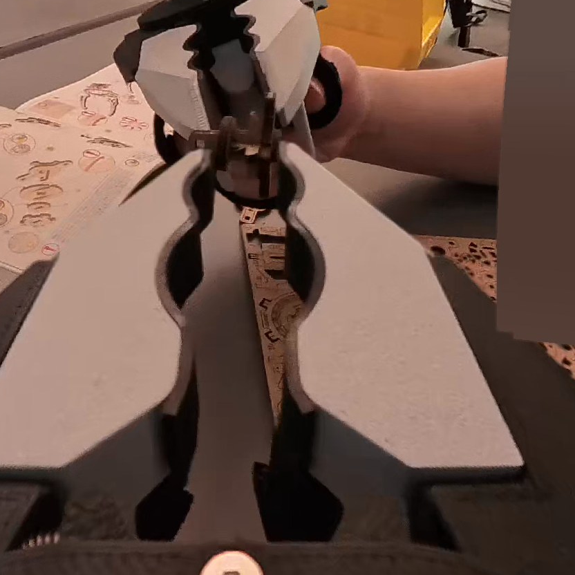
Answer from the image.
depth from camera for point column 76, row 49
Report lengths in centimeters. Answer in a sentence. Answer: Along the camera's viewing axis, point column 76, row 49 is 52.7 cm out.
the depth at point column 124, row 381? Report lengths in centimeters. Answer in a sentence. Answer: Point column 124, row 381 has a depth from the camera of 7.5 cm.
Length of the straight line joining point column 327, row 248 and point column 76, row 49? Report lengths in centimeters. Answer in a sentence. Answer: As the crow flies, point column 327, row 248 to point column 76, row 49 is 54.2 cm.
